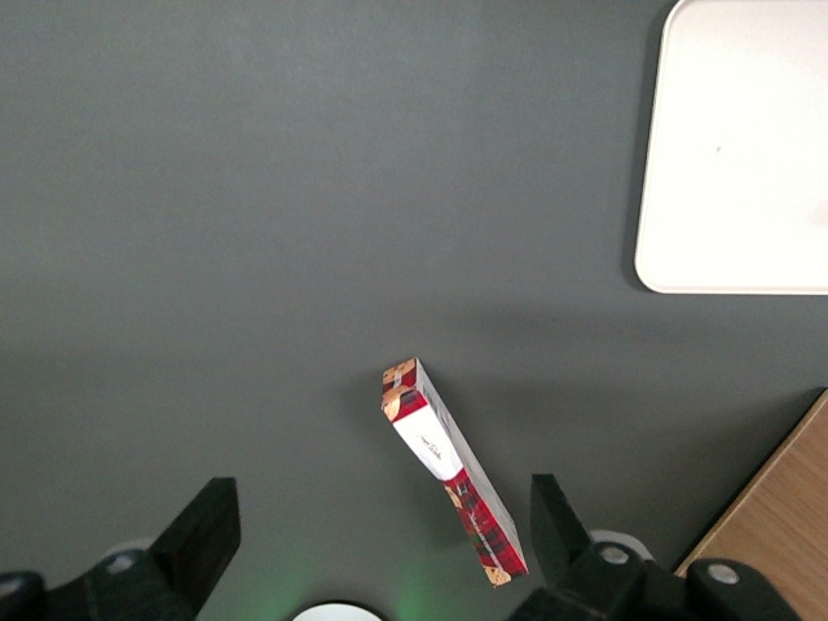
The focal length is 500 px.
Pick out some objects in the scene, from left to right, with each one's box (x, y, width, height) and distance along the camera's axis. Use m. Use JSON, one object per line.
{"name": "red and white box", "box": [382, 358, 146, 229], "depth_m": 0.456}
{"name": "white plastic tray", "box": [635, 0, 193, 294], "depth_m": 0.474}
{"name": "brown wooden board", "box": [677, 391, 151, 230], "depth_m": 0.498}

